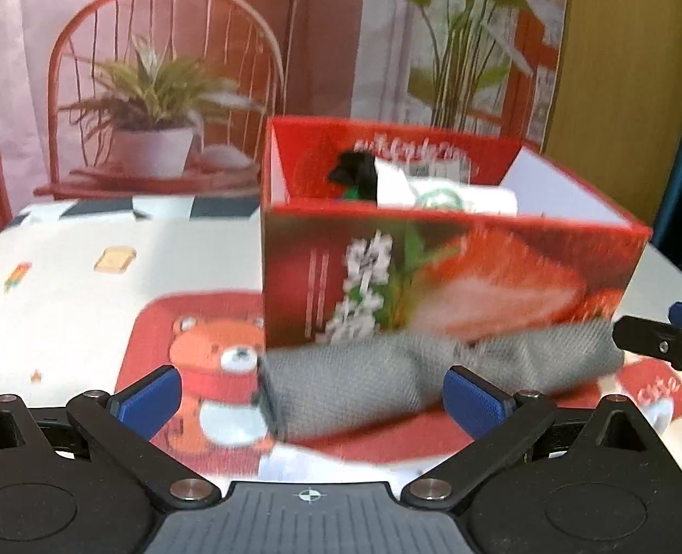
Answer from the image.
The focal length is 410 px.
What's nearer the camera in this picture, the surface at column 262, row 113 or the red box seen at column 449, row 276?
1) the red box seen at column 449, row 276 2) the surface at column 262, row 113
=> 1
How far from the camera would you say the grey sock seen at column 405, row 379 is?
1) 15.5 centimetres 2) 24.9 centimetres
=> 2
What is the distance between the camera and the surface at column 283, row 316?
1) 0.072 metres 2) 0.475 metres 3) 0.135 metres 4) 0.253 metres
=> 4
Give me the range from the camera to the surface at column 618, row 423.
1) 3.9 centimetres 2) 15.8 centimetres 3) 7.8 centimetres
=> 3
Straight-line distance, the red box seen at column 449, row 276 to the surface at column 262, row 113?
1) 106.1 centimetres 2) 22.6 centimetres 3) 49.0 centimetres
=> 3
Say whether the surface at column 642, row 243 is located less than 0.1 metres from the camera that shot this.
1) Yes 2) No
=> 2
